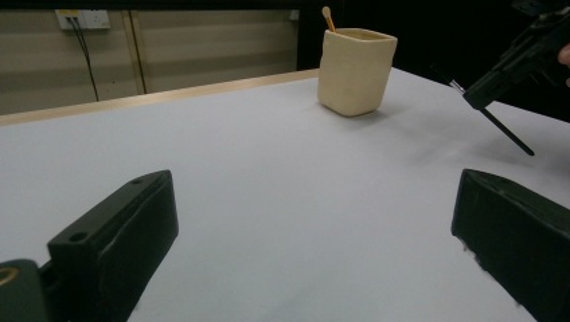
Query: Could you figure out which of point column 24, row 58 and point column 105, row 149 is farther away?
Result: point column 24, row 58
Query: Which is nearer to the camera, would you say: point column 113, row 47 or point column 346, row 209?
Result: point column 346, row 209
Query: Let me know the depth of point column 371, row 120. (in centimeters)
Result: 43.3 cm
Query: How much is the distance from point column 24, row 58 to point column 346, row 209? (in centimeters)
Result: 141.4 cm
